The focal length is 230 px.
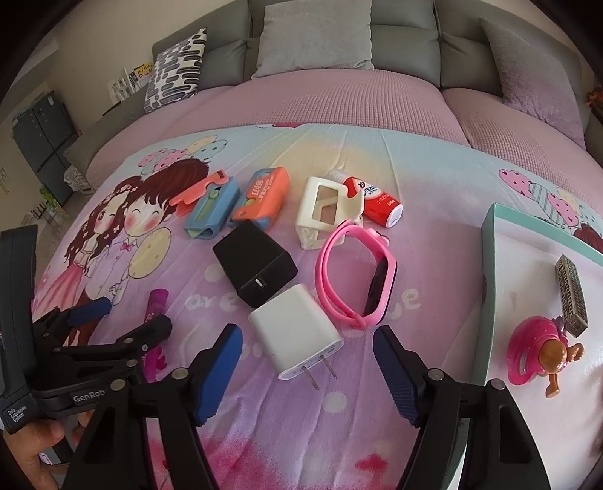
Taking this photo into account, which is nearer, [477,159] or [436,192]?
[436,192]

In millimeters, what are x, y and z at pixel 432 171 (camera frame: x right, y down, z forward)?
(131, -98, 199)

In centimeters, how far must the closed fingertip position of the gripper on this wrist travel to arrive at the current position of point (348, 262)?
6.0

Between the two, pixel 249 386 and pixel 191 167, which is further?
pixel 191 167

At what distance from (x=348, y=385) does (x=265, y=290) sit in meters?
0.081

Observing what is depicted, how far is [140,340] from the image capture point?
118 millimetres

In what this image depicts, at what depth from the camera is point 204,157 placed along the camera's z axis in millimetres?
281

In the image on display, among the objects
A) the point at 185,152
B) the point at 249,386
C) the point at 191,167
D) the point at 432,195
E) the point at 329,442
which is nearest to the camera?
the point at 329,442

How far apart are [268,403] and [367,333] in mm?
74

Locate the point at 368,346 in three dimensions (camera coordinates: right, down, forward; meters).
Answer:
(0.038, 0.048, 0.131)

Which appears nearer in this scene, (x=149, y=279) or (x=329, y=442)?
(x=329, y=442)

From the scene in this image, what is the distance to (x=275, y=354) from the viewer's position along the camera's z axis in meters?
0.117

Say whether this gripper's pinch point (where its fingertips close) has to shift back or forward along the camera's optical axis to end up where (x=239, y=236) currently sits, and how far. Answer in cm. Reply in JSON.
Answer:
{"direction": "forward", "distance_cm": 3.2}

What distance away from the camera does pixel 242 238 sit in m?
0.160

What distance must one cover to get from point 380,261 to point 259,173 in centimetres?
14.3

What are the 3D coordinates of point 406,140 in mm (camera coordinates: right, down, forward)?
(126, -158, 240)

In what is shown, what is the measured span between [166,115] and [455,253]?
37.72 inches

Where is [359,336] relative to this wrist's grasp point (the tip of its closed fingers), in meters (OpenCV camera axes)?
(0.032, 0.006, 0.006)

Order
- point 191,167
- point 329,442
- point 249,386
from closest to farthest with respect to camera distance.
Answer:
point 329,442, point 249,386, point 191,167

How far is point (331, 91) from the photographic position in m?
0.380

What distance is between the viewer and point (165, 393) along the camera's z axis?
0.060 m

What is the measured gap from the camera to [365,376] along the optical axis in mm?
121

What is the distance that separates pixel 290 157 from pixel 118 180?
1.192 feet

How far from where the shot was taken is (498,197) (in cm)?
16.9

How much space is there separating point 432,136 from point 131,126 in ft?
4.154

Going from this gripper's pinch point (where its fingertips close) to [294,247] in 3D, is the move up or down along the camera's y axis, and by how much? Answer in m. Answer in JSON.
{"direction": "up", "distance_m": 0.051}

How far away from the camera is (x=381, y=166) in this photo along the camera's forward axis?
21.2cm
